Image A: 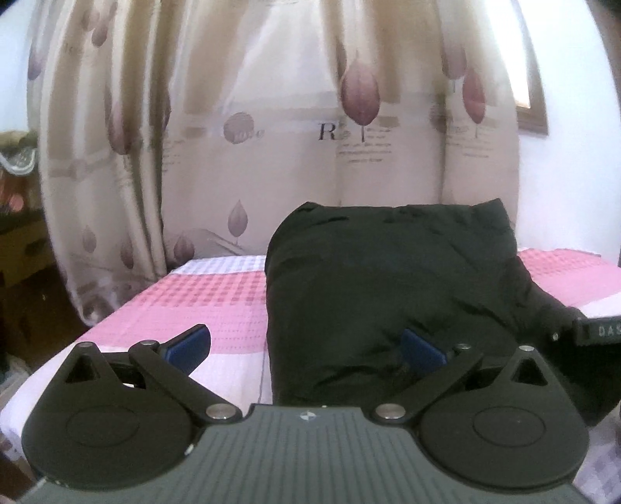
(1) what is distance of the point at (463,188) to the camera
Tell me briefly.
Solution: 597 millimetres, roughly.
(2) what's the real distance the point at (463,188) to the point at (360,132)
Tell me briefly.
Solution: It's about 277 millimetres.
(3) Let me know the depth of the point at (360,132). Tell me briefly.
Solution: 561 millimetres from the camera.
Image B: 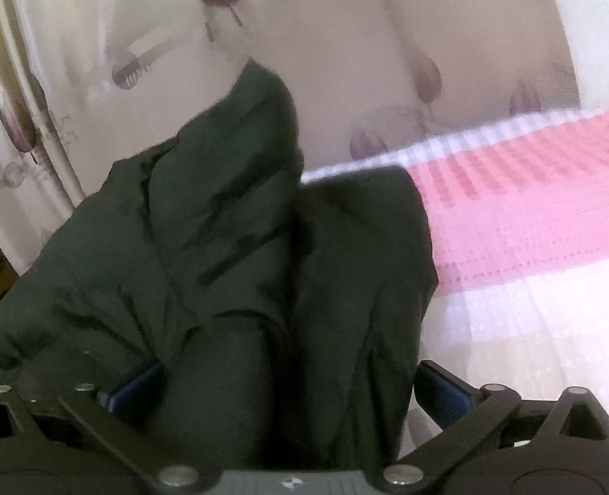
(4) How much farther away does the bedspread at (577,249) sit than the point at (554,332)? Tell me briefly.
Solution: The bedspread at (577,249) sits 44 millimetres further back.
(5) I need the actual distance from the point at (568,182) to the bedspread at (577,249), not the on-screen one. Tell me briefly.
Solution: Estimated: 112 millimetres.
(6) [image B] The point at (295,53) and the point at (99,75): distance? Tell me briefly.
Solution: Estimated: 416 millimetres.
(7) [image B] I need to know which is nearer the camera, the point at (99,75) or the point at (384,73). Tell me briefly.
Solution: The point at (384,73) is in front.
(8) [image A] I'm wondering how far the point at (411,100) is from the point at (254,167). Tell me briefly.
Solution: roughly 405 millimetres
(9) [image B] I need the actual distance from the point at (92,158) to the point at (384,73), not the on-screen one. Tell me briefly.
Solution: I'd say 606 millimetres.
